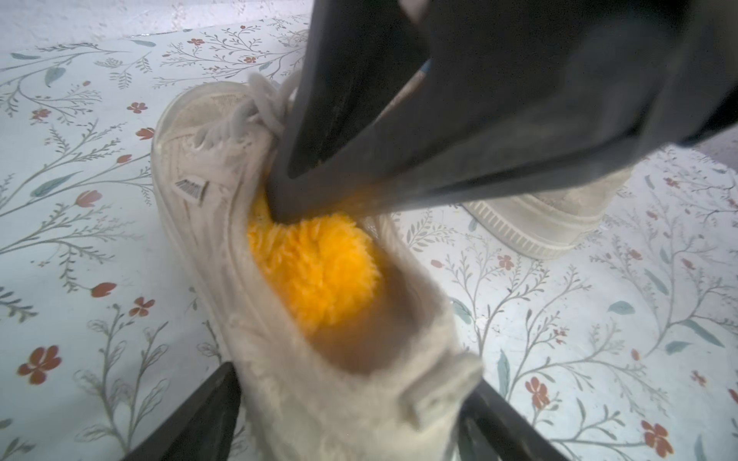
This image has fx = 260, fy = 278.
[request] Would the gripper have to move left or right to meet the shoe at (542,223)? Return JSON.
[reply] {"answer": "right"}
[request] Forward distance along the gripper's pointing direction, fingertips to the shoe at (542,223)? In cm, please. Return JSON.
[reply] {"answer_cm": 10.9}
